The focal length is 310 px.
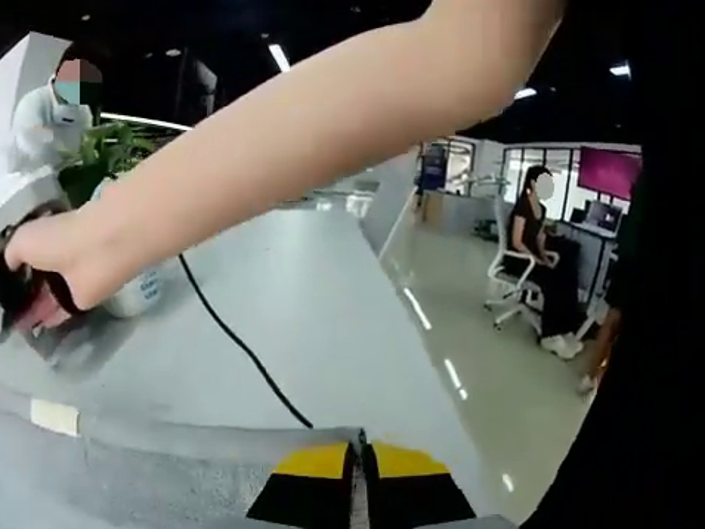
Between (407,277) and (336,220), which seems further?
(407,277)

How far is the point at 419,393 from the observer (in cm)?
29.0

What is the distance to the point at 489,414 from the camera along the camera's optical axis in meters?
1.239

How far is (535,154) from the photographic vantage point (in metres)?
4.980

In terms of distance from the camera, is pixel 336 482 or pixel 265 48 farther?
pixel 265 48

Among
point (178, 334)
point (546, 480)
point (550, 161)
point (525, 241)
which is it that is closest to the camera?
point (178, 334)

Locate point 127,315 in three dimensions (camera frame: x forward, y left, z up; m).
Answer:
(0.374, 0.336, -0.064)

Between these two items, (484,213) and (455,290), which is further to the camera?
(484,213)

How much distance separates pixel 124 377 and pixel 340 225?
96.1cm

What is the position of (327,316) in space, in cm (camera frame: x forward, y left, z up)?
(44.1, 3.6, -7.4)

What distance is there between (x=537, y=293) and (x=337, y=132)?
2.272m

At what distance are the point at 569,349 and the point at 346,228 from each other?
1671 mm

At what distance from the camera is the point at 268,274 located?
0.597m

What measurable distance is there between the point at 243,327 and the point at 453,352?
64.73 inches

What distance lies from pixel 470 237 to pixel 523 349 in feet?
11.487

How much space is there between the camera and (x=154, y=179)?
0.135 metres

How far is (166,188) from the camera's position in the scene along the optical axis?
0.447 ft

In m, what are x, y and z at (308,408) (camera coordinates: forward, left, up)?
(0.261, 0.042, -0.129)

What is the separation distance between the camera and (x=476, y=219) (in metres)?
4.915

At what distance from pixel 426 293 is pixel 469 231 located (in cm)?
279.4

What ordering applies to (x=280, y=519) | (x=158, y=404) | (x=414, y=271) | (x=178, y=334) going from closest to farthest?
1. (x=280, y=519)
2. (x=158, y=404)
3. (x=178, y=334)
4. (x=414, y=271)

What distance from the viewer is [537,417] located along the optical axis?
1178 mm

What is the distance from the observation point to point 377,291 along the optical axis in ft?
1.803
